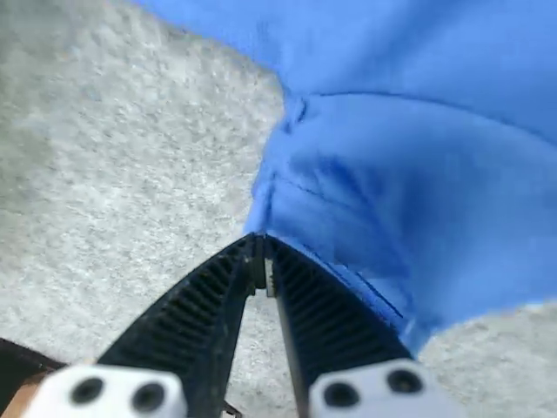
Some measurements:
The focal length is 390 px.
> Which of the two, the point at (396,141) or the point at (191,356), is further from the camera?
The point at (396,141)
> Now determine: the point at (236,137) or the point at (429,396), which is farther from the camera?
The point at (236,137)
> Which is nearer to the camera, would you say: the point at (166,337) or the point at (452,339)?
The point at (166,337)
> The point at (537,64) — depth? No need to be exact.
10 centimetres
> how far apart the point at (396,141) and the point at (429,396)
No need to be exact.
7 centimetres
